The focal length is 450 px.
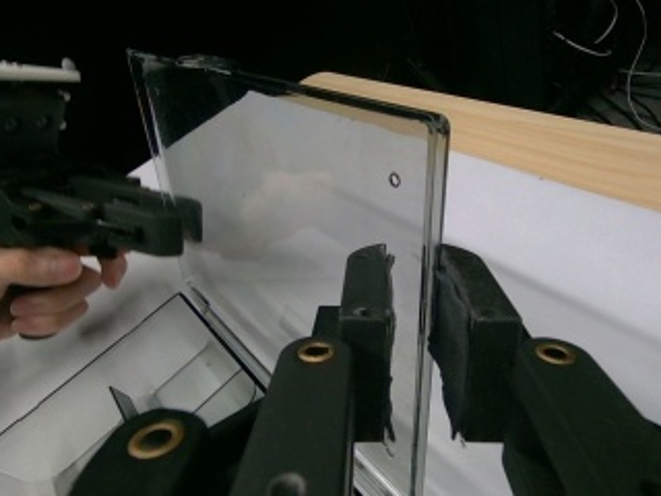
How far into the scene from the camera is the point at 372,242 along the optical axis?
0.315ft

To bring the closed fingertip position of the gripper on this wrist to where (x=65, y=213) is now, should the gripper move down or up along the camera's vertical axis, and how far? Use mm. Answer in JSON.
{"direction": "up", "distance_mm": 24}

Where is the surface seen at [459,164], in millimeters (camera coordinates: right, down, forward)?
(97, -63, 330)

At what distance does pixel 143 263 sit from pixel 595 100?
1.467m

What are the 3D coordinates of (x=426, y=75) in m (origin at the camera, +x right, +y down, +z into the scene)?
(0.296, -0.528, 1.353)

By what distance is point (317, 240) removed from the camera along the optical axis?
0.131m

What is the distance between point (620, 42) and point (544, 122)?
4.204 ft

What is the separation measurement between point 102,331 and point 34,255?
10.8cm

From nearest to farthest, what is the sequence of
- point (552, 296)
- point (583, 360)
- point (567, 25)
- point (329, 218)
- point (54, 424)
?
point (583, 360), point (329, 218), point (552, 296), point (54, 424), point (567, 25)

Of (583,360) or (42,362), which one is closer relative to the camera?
(583,360)

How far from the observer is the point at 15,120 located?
9.91 inches

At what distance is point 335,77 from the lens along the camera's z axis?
573 mm

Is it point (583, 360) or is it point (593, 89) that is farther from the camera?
point (593, 89)

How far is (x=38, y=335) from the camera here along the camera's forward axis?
11.61 inches

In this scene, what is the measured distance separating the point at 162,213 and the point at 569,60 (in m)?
1.389

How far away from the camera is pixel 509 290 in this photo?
237 millimetres

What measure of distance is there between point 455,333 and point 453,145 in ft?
1.106

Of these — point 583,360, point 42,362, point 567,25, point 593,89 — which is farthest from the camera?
point 593,89

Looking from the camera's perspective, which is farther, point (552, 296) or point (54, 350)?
point (54, 350)

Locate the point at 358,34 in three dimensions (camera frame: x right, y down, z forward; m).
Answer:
(0.078, -0.581, 1.214)

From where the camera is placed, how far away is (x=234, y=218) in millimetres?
192

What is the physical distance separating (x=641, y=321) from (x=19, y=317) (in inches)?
13.47

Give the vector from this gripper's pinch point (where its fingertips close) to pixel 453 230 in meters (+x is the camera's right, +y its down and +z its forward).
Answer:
(0.062, -0.018, 0.174)

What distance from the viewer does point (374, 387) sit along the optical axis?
0.074m

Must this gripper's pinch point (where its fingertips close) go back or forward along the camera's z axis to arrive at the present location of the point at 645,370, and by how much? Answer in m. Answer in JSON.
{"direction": "forward", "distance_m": 0.072}

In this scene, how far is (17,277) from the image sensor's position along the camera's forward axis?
25.3cm

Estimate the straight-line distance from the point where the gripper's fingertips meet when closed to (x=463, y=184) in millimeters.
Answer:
220
